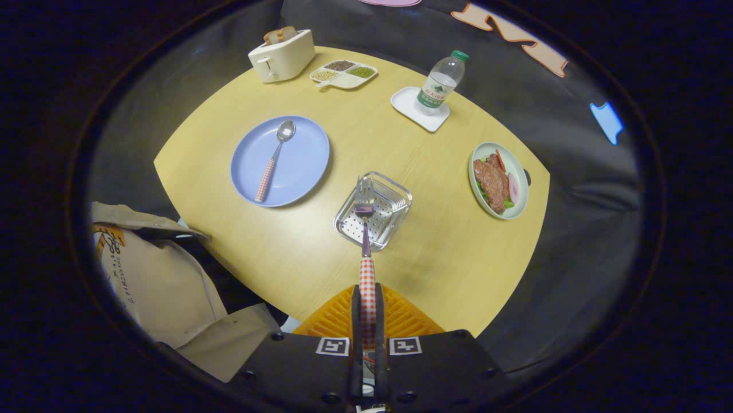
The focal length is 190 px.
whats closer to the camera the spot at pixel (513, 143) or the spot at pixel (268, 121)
The spot at pixel (268, 121) is closest.

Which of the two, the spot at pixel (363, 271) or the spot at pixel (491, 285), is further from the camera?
I'd go with the spot at pixel (491, 285).

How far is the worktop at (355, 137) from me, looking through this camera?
Estimated at 36.7 cm.

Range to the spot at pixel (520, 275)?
Approximately 37.5 cm.

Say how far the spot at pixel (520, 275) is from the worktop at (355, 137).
59.4 cm or so.

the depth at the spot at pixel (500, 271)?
Around 36.7 cm.

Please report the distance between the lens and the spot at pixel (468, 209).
Looks like 37.2 cm.

